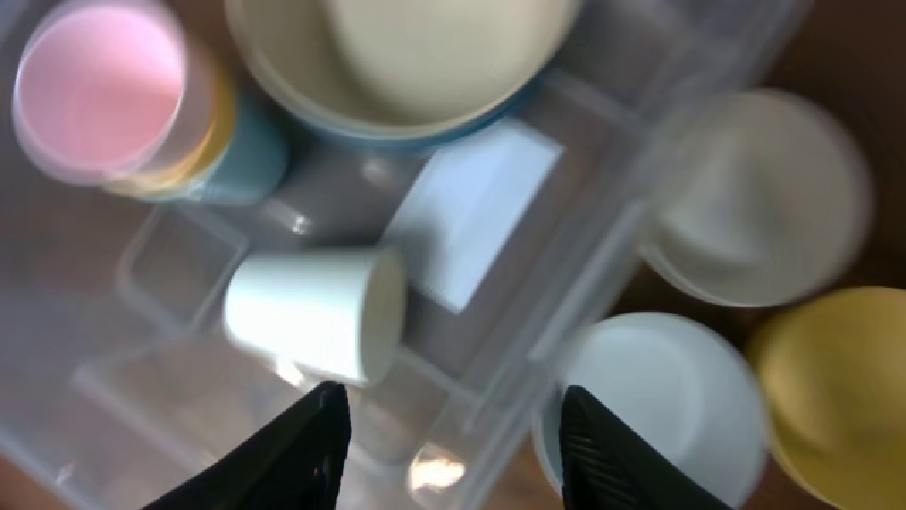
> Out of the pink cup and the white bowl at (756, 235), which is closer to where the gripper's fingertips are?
pink cup
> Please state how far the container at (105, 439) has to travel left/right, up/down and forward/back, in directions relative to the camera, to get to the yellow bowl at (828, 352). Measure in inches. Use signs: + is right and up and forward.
[18.7, 2.7, -1.3]
